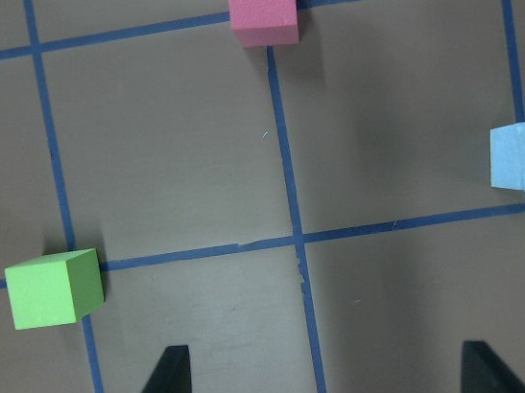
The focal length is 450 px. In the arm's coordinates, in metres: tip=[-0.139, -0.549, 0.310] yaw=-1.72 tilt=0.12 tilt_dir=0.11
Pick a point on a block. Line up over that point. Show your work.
Block: at (54, 289)
Spot straight below the gripper: (312, 247)
Gap right in the picture ~ -0.246 m
Gap up in the picture ~ -0.027 m
Picture right, in the arm's axes = (cos(yaw), sin(yaw)) = (cos(-1.72), sin(-1.72)) = (-0.149, -0.989)
Picture up, in the arm's axes = (-sin(yaw), cos(yaw)) = (0.989, -0.149)
Move = gap right * picture right + gap up * picture up = -0.246 * (-0.149, -0.989) + (-0.027) * (0.989, -0.149) = (0.010, 0.247) m
Target = tip + move = (-0.139, -0.549) + (0.010, 0.247) = (-0.129, -0.302) m
Length of the move = sqrt(0.010**2 + 0.247**2) = 0.247 m
Lined up before the move (within 0.02 m)? 0.247 >= 0.02, so no
